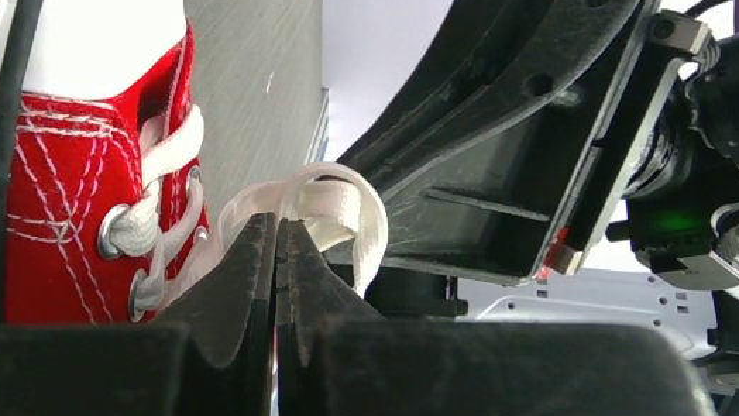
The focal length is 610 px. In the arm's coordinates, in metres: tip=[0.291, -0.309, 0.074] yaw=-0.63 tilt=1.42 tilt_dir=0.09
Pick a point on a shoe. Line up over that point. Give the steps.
Shoe: pixel (11, 123)
Where the gripper would land: (270, 226)
Error right in the picture ≈ -0.064 m
Error up in the picture ≈ 0.032 m
Picture right, in the arm's axes = (cos(yaw), sin(yaw)) = (cos(-0.63), sin(-0.63)) = (0.808, -0.589)
Picture up, in the arm's axes = (-sin(yaw), cos(yaw)) = (0.589, 0.808)
Move = error right × picture right + error up × picture up = -0.064 × (0.808, -0.589) + 0.032 × (0.589, 0.808) = (-0.033, 0.064) m
Target = tip + move = (0.291, -0.309) + (-0.033, 0.064) = (0.258, -0.245) m
Distance to move = √((-0.033)² + 0.064²) = 0.072 m
Lined up before moving (within 0.02 m)? 0.072 ≥ 0.02, so no
